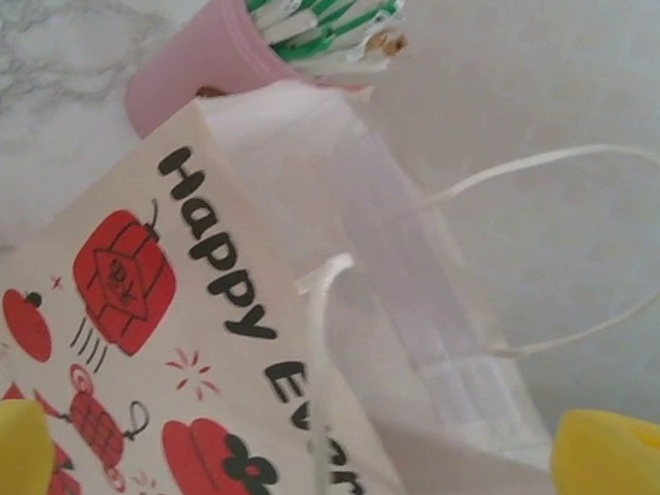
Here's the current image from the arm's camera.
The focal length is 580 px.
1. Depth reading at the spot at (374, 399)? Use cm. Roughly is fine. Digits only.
31
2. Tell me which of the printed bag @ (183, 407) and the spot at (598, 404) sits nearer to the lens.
printed bag @ (183, 407)
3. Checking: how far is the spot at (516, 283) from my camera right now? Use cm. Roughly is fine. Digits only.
67
